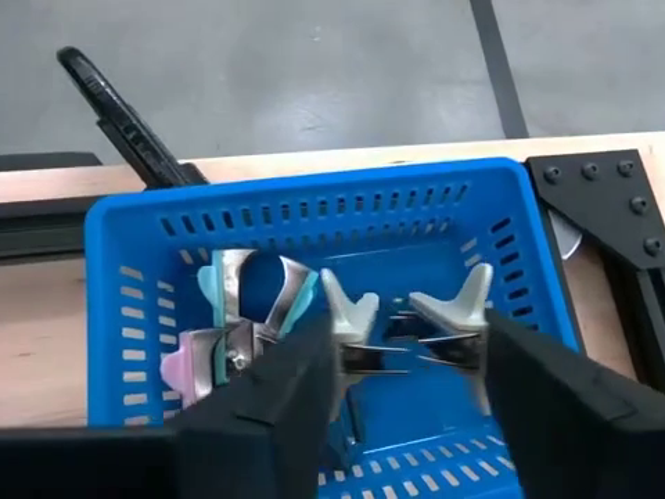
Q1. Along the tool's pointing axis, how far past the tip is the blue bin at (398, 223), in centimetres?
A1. about 9.0 cm

